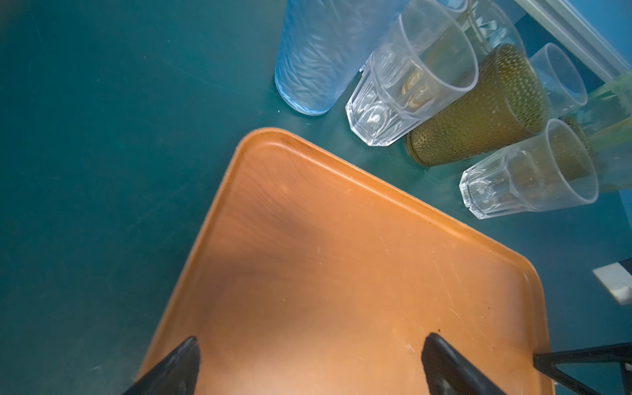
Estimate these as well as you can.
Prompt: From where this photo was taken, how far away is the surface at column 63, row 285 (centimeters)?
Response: 12.3 cm

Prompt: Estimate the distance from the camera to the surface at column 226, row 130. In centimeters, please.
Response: 18.0 cm

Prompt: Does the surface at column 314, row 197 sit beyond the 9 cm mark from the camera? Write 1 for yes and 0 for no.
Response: 1

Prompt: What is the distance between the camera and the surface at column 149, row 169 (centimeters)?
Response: 15.3 cm

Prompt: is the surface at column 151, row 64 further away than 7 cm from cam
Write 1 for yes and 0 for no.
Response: 1

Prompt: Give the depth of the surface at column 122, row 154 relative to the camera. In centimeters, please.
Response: 14.9 cm

